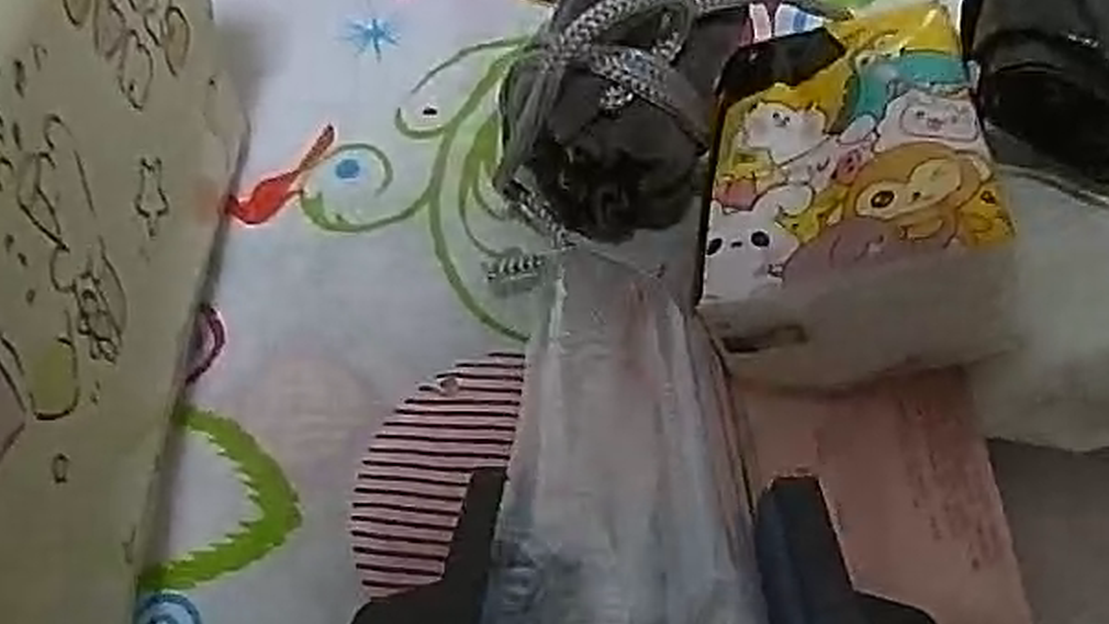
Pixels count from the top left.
Operator: If every pixel's y were replaced by height minus y, which side would the cartoon-print tissue pack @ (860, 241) land on, right or left?
Robot: right
Operator: Which direction of camera yaw, right or left, would take the cartoon-print tissue pack farther from the middle of the image?
Robot: left
